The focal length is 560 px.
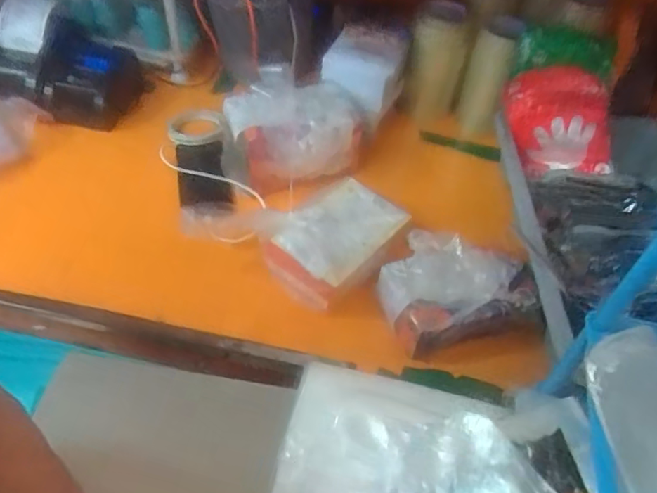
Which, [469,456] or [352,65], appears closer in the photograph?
[469,456]

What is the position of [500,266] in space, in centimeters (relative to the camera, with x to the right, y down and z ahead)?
(20.1, 2.3, 65.5)

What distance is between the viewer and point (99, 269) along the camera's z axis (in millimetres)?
911

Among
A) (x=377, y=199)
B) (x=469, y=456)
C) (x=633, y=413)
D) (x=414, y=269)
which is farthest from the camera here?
(x=377, y=199)

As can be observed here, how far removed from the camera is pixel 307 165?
2.755 feet

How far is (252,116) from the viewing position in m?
0.81

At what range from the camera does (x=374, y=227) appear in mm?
758

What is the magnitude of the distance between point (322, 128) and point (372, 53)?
0.655 ft

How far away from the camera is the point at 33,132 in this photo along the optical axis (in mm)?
949

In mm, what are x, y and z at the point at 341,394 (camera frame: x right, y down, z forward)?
(15, 163, 624)

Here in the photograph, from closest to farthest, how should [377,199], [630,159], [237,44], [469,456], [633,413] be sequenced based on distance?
[633,413] < [469,456] < [377,199] < [630,159] < [237,44]

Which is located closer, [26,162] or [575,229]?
[575,229]

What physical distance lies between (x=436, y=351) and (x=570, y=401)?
0.16 metres

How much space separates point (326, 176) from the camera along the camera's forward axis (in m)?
0.86

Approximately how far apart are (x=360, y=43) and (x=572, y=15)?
0.32 meters

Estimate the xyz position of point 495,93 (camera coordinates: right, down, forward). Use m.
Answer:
(0.269, -0.246, 0.903)

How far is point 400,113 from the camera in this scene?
1.00m

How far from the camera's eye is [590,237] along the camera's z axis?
760 mm

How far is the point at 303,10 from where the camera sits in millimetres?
938

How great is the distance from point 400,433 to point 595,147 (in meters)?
0.58

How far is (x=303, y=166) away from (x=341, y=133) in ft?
0.25

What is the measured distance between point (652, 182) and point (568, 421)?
0.48 m
